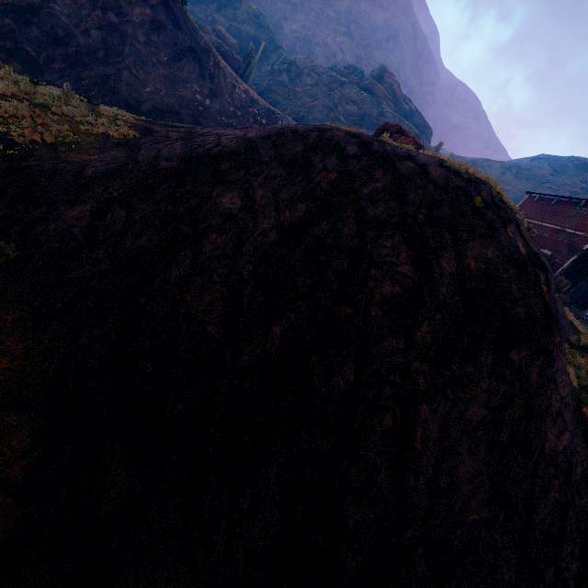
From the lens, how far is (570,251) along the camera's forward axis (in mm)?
18266

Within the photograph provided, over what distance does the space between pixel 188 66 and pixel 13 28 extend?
36.1 ft

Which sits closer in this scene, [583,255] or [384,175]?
[384,175]

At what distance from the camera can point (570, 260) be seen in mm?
17938

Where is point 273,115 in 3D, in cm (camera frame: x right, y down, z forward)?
(-241, -2082, 3425)

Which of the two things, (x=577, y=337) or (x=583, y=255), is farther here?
(x=583, y=255)

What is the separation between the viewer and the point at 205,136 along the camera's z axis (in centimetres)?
1140

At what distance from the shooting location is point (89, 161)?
8414mm

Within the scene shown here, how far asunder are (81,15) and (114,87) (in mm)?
4402

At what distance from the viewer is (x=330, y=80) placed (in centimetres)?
4706

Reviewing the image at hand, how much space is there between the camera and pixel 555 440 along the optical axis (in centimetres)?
572

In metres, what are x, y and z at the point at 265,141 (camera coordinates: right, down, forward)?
(-1.02, -5.41, 10.39)

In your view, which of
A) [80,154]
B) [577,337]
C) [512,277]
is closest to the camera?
[512,277]

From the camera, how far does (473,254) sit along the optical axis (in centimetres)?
659

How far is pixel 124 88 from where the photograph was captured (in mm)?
19594

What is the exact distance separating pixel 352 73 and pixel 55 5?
51.2 m

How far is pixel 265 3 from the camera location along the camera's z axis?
220ft

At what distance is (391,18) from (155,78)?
8918 centimetres

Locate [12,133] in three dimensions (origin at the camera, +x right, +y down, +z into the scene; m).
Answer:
(-7.60, -4.32, 7.93)

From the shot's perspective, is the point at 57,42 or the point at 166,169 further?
the point at 57,42

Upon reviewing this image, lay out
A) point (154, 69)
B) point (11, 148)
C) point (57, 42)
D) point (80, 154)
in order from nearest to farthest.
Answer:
point (11, 148) < point (80, 154) < point (57, 42) < point (154, 69)

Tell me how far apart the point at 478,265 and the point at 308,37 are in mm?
84325

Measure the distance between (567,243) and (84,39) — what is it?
33170 mm
